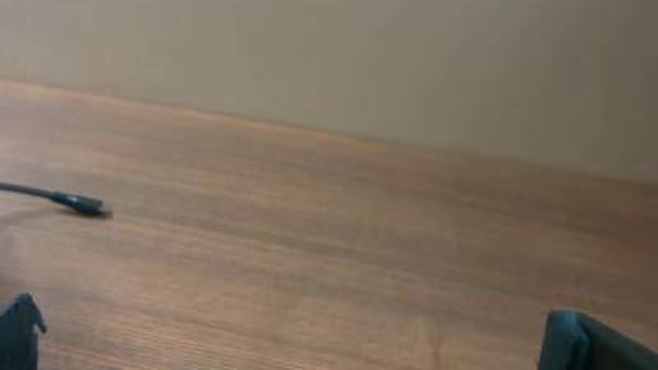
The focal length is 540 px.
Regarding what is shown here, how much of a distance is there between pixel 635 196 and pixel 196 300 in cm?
49.1

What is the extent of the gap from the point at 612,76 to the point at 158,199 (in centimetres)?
48.4

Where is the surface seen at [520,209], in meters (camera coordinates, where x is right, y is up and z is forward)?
(0.187, -0.023, 0.538)

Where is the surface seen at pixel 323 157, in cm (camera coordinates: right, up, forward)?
(-0.7, 3.1, 57.7)

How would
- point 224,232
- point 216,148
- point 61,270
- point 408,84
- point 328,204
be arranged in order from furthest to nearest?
point 408,84 > point 216,148 > point 328,204 > point 224,232 > point 61,270

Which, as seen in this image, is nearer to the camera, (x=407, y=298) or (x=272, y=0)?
(x=407, y=298)

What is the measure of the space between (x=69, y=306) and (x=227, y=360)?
110 millimetres

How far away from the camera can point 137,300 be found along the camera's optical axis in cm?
35.4

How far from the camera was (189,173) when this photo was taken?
1.655 feet

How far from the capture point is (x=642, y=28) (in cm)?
55.1

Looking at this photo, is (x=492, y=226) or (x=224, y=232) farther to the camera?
(x=492, y=226)

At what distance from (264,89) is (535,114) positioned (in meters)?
0.31

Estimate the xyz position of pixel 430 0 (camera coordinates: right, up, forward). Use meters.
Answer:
(0.106, 0.194, 0.554)

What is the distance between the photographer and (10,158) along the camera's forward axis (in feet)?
1.57

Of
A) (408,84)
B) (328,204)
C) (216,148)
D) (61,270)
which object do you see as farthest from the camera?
(408,84)

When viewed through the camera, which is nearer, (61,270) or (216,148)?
(61,270)

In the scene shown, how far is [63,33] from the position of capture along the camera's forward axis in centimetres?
60.3

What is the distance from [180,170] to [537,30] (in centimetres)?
39.4

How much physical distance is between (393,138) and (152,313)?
37.2 cm

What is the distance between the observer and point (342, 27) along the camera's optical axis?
22.58 inches

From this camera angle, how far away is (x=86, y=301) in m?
0.34

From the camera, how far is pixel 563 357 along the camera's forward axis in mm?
97

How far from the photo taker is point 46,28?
0.60 metres
